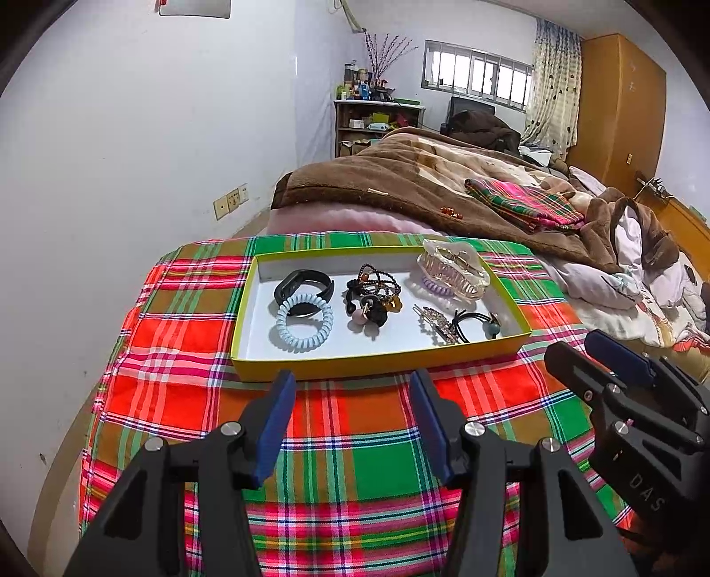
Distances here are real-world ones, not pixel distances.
Estimate the distance that separates the spot at pixel <347, 76> and the spot at pixel <527, 206>.
Approximately 223.1 cm
the spot at pixel <338, 129> or the spot at pixel <460, 227> nearer to camera
The spot at pixel <460, 227>
How far away does the spot at pixel <347, 76> sit from the point where this was shot?
Approximately 181.0 cm
